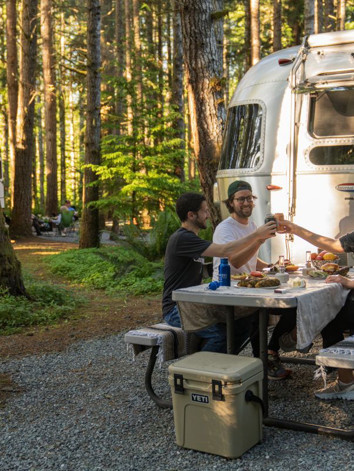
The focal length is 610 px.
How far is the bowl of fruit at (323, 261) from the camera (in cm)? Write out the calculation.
Endpoints: (310, 260), (339, 259)
Actual size ≈ 25.4 cm
Size in pixels = √((339 − 310)² + (260 − 259)²) = 29 px
Depth = focal length × actual size ÷ size in pixels = 610 × 25.4 ÷ 29 = 534.3 cm
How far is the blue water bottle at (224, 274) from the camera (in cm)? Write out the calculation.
Endpoints: (224, 258), (224, 286)
Actual size ≈ 20.9 cm
Size in pixels = 286 − 258 = 28 px
Depth = focal length × actual size ÷ size in pixels = 610 × 20.9 ÷ 28 = 455.3 cm
